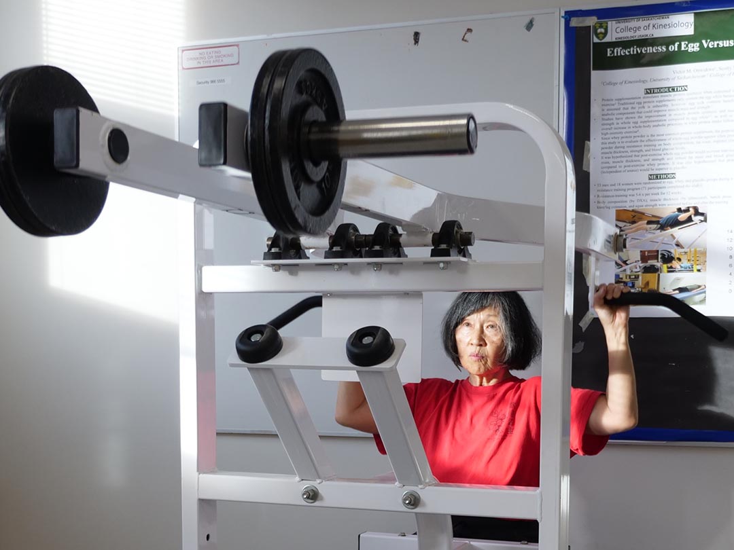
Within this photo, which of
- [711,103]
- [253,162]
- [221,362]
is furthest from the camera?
[221,362]

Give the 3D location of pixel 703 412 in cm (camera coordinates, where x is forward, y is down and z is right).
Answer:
(222, 38, 92)

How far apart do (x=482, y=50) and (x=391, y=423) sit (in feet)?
5.14

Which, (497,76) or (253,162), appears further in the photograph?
(497,76)

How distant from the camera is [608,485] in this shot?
7.58 ft

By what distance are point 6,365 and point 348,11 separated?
1.70 metres

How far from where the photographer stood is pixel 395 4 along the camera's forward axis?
2490mm

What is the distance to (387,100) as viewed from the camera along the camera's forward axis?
8.16ft

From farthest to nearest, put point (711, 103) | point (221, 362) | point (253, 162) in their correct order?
1. point (221, 362)
2. point (711, 103)
3. point (253, 162)

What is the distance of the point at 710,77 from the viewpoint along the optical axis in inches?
87.5

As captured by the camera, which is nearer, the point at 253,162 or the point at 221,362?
the point at 253,162

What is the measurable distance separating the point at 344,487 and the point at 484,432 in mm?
750

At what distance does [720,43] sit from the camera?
2215 mm

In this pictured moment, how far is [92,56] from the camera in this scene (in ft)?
9.09

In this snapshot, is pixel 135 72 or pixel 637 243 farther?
pixel 135 72

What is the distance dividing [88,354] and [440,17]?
161 cm

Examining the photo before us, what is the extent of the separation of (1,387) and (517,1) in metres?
2.16

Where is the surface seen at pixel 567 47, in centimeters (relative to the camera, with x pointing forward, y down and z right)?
(232, -65, 57)

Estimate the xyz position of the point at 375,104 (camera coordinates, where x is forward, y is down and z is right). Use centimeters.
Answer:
(249, -53, 3)

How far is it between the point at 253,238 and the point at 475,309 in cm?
85

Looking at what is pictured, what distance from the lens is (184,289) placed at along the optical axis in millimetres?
1316

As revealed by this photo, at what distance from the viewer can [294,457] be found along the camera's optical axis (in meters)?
1.22

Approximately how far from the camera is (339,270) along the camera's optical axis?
1255 millimetres
